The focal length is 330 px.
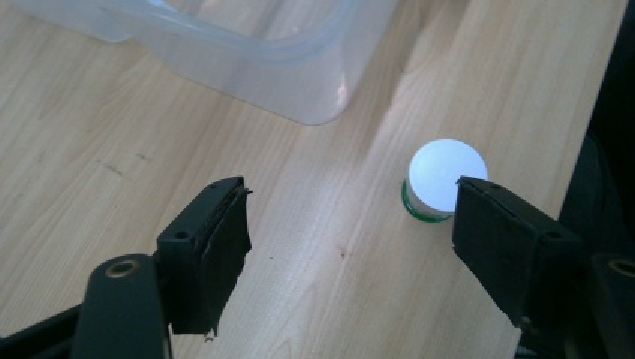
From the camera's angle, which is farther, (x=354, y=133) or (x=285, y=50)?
(x=354, y=133)

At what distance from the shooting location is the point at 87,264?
253mm

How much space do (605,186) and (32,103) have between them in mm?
525

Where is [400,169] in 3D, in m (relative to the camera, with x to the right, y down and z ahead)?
(0.059, -0.007, 0.230)

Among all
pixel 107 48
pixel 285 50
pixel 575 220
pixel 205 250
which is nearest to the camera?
pixel 205 250

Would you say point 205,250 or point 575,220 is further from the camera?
point 575,220

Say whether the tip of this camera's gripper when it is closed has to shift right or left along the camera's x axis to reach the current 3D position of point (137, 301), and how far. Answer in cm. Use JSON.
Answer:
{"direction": "left", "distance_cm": 4.1}

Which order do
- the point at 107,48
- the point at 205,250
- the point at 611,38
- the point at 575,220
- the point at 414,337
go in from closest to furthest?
the point at 205,250 < the point at 414,337 < the point at 611,38 < the point at 575,220 < the point at 107,48

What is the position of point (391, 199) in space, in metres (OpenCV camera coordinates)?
(0.051, 0.014, 0.226)

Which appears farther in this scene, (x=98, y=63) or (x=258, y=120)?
(x=98, y=63)

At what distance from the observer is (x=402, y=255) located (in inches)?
8.51

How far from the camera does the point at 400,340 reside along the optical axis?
20.4 cm

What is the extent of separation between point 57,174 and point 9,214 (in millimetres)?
52

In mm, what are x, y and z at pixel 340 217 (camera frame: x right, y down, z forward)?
(16, 27, 229)

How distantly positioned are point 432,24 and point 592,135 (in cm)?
18.5

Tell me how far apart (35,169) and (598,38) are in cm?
46.0

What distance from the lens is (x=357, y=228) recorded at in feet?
0.74

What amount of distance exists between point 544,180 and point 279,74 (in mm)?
184

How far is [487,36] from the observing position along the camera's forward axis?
0.24 metres

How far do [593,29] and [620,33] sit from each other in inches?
2.45

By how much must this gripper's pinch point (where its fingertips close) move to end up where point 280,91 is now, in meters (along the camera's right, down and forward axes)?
(-0.033, -0.063, 0.093)

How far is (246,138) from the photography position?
0.841 ft

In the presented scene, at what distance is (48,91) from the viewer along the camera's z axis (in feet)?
0.99

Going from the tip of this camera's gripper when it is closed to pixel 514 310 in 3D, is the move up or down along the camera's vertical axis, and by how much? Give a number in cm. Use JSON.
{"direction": "down", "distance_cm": 2.3}

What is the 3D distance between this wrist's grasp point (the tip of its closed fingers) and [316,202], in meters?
0.12

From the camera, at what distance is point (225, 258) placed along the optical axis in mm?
82

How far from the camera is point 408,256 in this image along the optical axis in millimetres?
215
